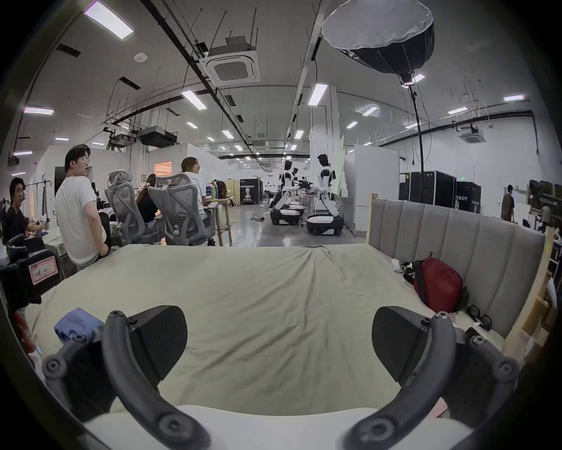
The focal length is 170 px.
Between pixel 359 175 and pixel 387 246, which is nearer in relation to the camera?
pixel 387 246

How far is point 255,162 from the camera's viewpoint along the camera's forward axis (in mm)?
7309

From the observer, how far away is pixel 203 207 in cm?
160.3

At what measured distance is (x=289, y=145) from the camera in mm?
7195

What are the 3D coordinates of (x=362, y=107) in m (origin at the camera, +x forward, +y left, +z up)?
(5.328, -3.422, 4.977)

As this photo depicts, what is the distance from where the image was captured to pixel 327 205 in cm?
310.5

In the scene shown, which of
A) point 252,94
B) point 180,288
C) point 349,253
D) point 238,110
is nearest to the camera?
point 180,288

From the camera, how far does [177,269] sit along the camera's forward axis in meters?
0.742

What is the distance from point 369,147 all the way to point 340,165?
2.938ft

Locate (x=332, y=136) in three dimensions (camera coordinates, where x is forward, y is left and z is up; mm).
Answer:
(5327, -1875, 3227)

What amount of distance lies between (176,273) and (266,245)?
192.6cm

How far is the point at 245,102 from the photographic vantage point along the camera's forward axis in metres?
5.552

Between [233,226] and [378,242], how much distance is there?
11.190ft

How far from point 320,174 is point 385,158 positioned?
139.6 centimetres

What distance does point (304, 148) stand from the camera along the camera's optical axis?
23.411ft

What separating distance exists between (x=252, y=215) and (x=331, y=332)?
16.001ft

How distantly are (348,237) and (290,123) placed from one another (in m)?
6.011

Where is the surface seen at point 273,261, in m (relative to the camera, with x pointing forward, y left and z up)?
(0.896, 0.043, -0.198)

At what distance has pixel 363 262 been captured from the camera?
2.738 ft

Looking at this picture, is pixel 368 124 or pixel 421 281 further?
pixel 368 124

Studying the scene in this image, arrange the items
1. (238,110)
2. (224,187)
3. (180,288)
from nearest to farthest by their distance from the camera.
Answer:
(180,288), (224,187), (238,110)

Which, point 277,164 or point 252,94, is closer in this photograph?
point 252,94

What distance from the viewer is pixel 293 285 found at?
2.166 feet
